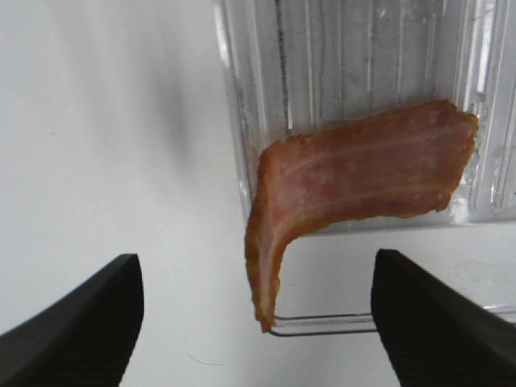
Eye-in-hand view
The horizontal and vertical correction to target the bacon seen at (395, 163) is 5.7 centimetres right and 2.0 centimetres up.
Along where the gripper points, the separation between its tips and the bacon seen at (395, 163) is 5.0 centimetres.
